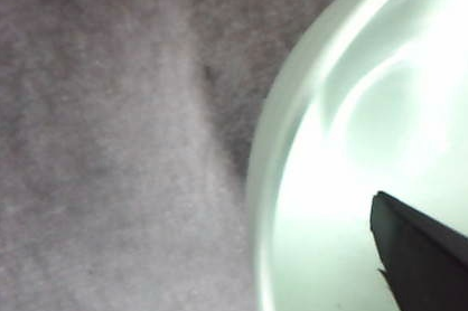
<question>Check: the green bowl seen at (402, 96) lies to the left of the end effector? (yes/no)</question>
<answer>no</answer>
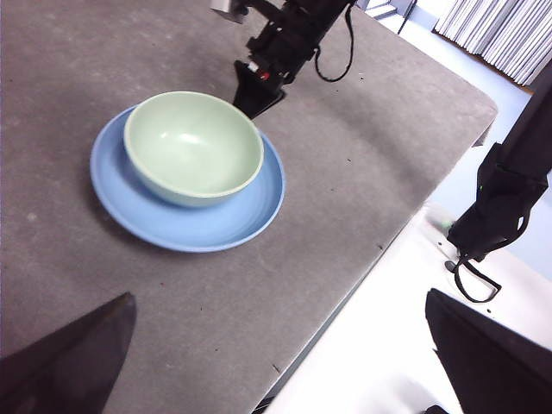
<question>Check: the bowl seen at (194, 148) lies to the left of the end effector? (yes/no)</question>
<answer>yes</answer>
